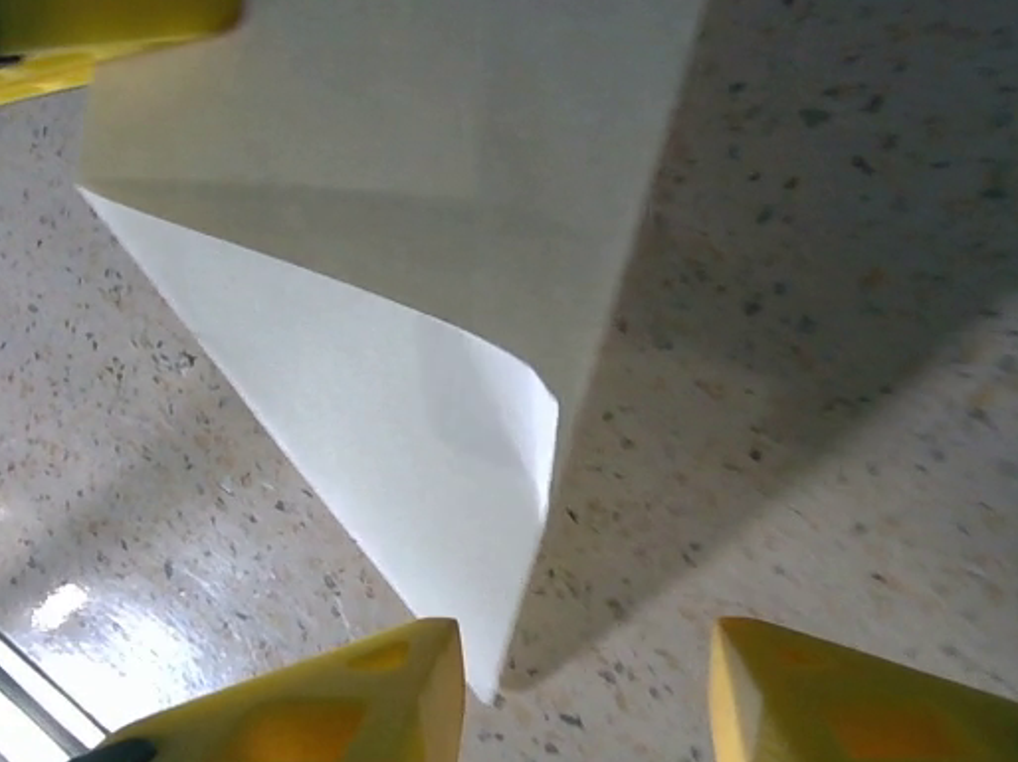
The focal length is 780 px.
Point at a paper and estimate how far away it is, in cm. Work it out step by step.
Position in the image: (432, 202)
Endpoints: (86, 132), (612, 293)
Size in the image = sqrt((612 - 86)**2 + (293 - 132)**2) = 550 px
Actual size ~ 9.9 cm
Depth = focal length * actual size / size in the image = 780 * 9.9 / 550 = 14.0 cm
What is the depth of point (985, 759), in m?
0.060
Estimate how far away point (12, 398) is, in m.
0.238
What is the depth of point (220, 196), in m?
0.140
